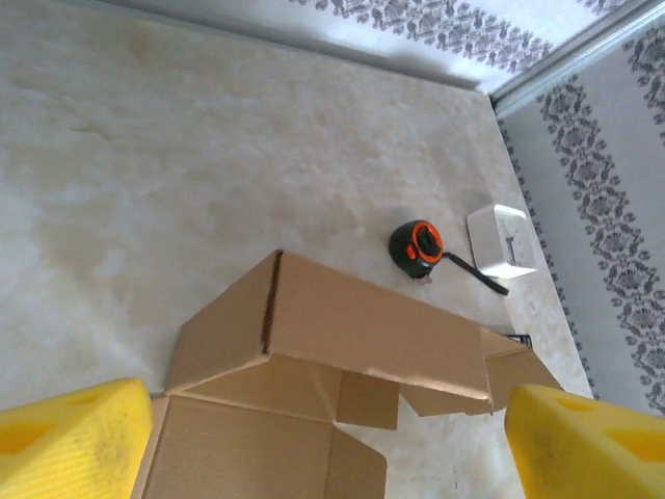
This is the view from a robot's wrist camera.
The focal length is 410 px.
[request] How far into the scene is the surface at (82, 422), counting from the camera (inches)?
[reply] I'd estimate 2.8 in.
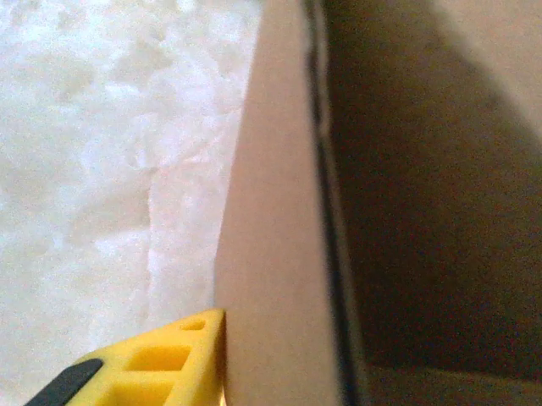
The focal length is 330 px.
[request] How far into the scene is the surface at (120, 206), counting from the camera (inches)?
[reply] I'd estimate 6.5 in.
